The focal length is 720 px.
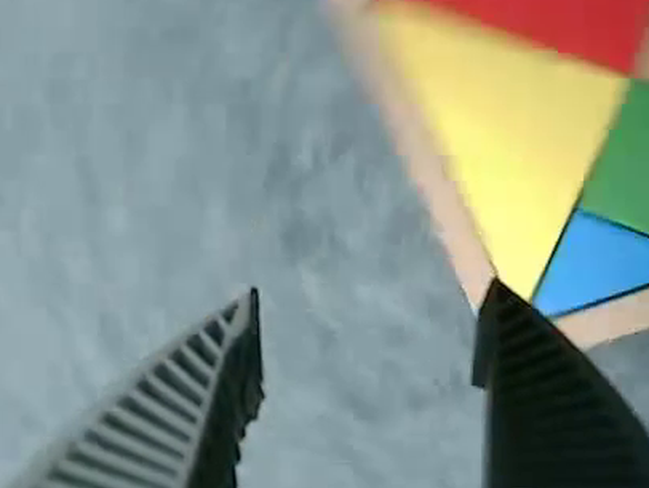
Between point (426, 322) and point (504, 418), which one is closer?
point (504, 418)

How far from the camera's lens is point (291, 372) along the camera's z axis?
0.223 m

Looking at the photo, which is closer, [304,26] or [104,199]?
[304,26]

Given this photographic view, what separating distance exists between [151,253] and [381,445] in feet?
0.301

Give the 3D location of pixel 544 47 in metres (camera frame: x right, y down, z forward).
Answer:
(0.056, -0.050, 0.181)

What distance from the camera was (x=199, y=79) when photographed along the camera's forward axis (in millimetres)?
211

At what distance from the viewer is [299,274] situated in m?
0.216

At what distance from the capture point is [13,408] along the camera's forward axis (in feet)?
0.819

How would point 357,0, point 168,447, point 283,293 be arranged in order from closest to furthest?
point 168,447 → point 357,0 → point 283,293

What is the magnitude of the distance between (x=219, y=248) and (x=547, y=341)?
0.129 meters

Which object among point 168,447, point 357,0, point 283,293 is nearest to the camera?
point 168,447

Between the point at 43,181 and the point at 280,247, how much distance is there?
0.080 meters

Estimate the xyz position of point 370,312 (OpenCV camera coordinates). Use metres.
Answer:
(0.013, 0.020, 0.213)

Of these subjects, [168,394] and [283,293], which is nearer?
[168,394]

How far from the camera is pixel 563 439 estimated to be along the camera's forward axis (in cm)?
9.0

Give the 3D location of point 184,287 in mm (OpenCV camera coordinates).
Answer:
(-44, 13, 225)

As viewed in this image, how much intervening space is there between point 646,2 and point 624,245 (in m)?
0.060

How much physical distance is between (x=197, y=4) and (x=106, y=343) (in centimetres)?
11.1

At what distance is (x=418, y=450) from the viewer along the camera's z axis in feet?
0.719

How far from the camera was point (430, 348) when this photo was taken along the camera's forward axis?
0.211 m

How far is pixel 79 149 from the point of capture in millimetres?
225

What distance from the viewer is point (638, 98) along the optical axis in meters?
0.178

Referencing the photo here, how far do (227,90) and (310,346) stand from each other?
8.0 cm
